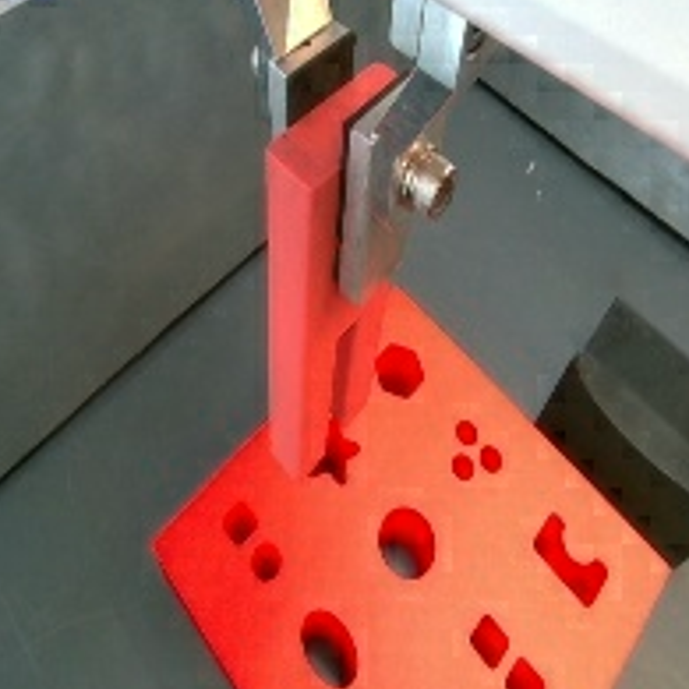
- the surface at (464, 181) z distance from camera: 22.4 inches.
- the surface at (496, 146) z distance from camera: 23.5 inches.
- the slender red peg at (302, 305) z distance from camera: 5.7 inches.
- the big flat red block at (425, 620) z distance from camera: 12.9 inches.
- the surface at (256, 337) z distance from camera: 18.3 inches.
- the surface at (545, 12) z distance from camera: 2.9 inches.
